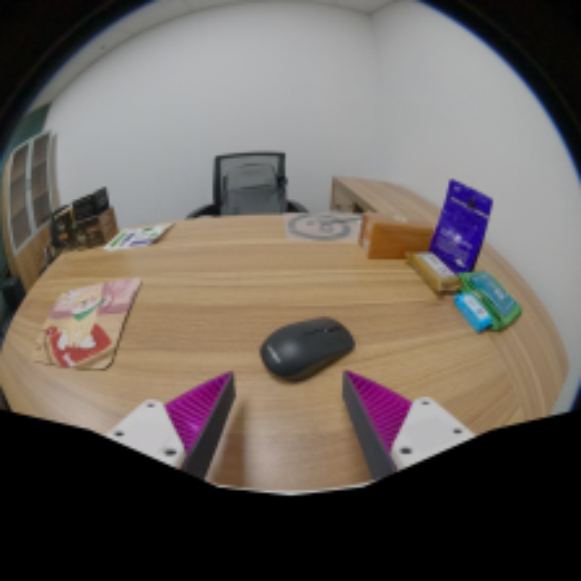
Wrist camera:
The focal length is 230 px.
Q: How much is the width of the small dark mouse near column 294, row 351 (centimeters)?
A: 5.8 centimeters
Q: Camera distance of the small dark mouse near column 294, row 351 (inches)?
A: 8.5 inches
